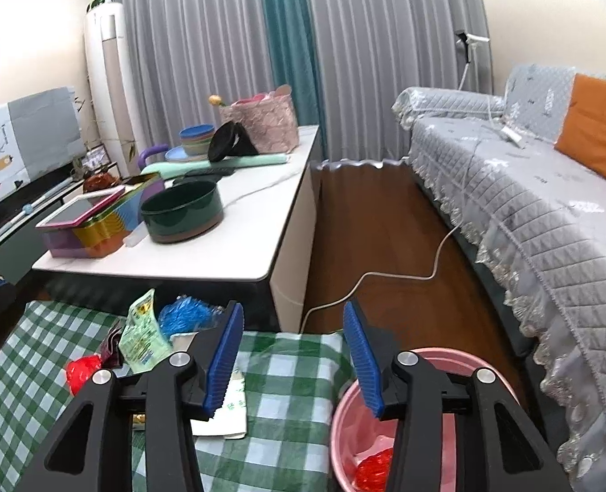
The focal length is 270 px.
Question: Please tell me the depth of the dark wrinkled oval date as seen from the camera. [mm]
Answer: This photo doesn't show any dark wrinkled oval date.

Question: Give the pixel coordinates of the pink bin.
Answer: (349, 417)

